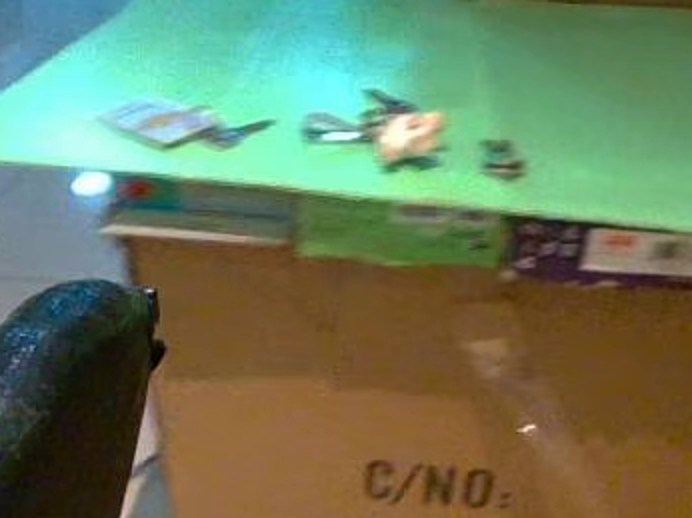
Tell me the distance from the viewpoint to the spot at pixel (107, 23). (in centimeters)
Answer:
about 73.7 cm
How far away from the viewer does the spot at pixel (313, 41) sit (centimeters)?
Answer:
about 70.5 cm
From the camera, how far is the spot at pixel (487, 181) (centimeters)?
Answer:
about 48.6 cm
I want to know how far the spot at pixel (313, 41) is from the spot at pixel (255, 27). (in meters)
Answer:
about 0.067 m
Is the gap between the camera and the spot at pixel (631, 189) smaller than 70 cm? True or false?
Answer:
true
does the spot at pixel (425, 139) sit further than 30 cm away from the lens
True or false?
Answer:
true
